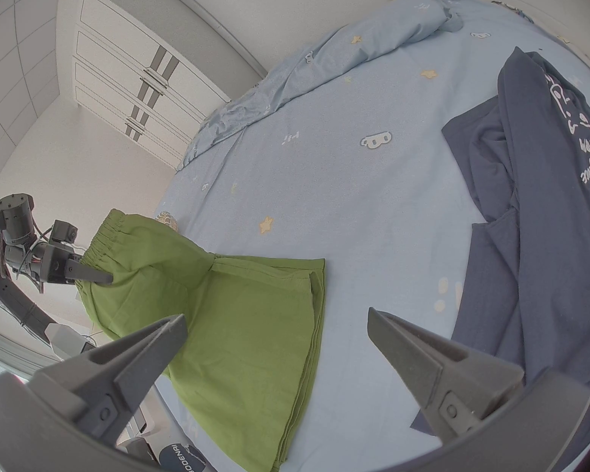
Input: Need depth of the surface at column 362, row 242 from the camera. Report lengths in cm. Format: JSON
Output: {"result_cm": 23.6}
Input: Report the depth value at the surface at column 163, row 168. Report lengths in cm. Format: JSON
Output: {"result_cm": 219.6}
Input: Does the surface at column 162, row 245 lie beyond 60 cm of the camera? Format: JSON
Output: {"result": false}
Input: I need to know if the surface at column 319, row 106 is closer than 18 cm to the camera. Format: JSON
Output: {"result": false}
